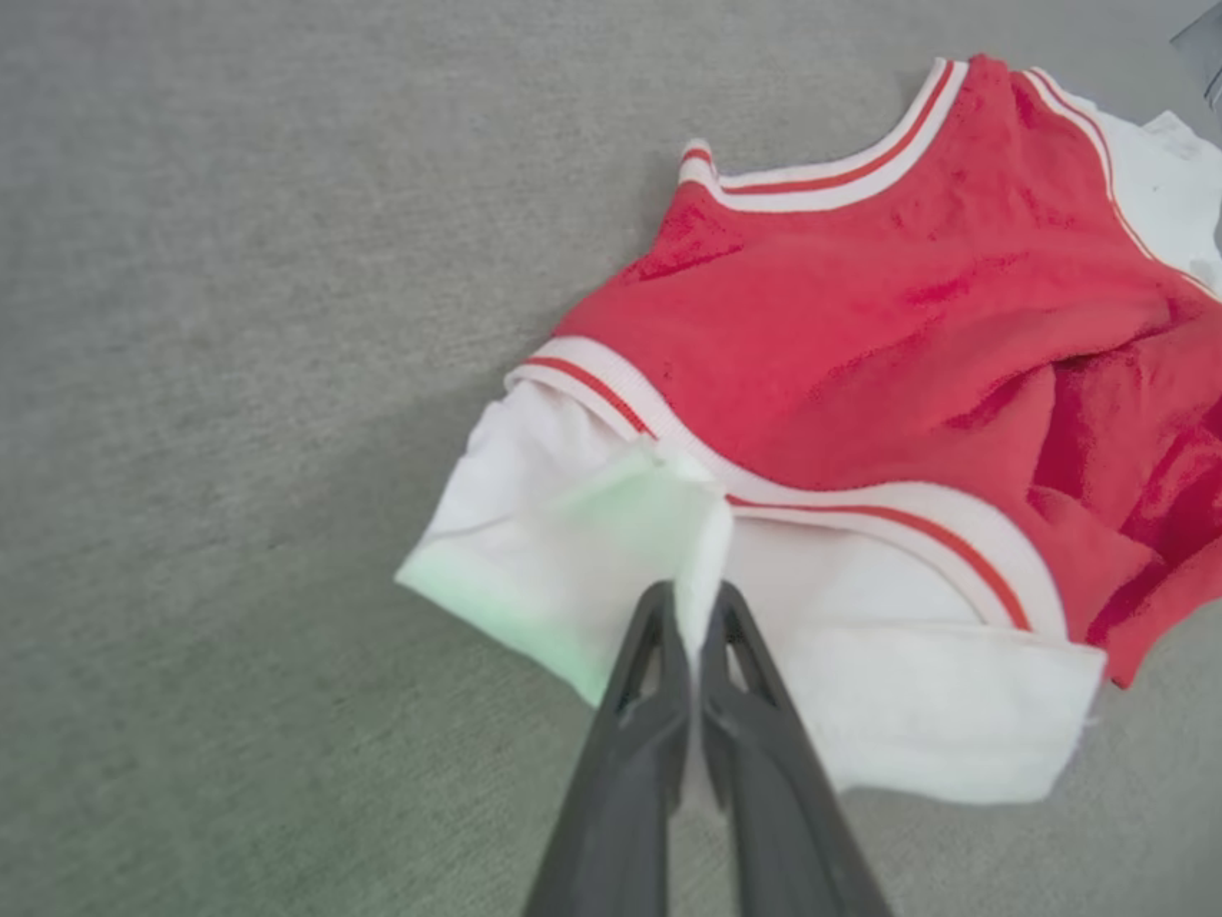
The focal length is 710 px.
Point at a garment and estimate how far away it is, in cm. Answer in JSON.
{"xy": [923, 341], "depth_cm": 22.6}
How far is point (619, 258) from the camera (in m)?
0.201
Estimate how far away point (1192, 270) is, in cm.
35.2
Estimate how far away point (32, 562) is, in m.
0.124
